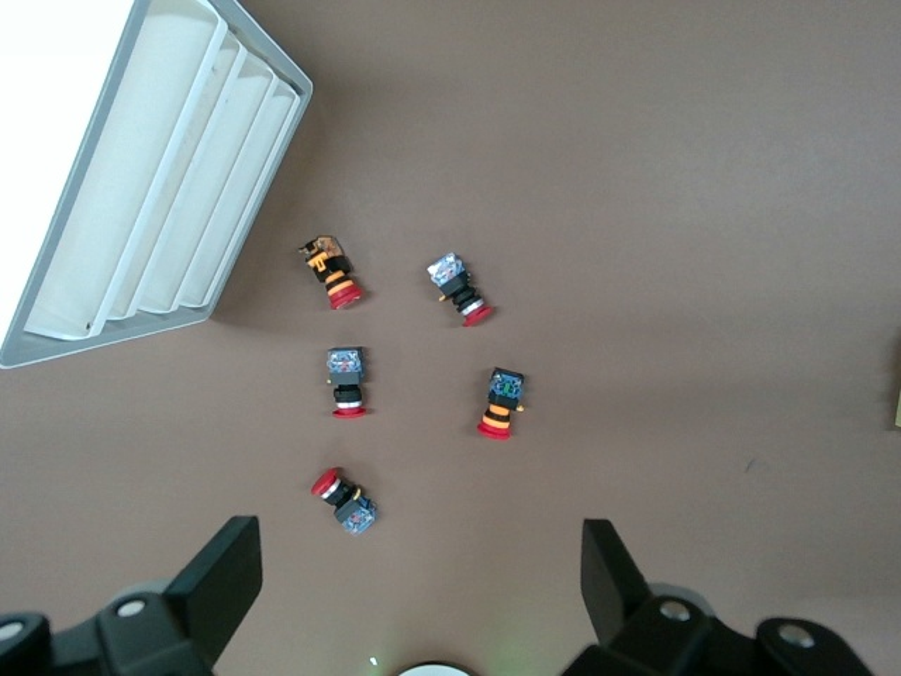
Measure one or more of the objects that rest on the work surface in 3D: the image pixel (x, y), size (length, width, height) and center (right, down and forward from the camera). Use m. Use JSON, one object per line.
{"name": "small toy figurine", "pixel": [324, 255], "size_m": [0.076, 0.036, 0.036], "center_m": [-0.127, -0.073, 0.599]}
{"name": "small toy figurine", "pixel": [449, 273], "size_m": [0.079, 0.037, 0.028], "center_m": [0.011, -0.052, 0.601]}
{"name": "small toy figurine", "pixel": [345, 366], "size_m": [0.077, 0.039, 0.030], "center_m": [-0.115, 0.050, 0.621]}
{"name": "small toy figurine", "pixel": [355, 511], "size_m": [0.081, 0.040, 0.026], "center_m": [-0.123, 0.191, 0.645]}

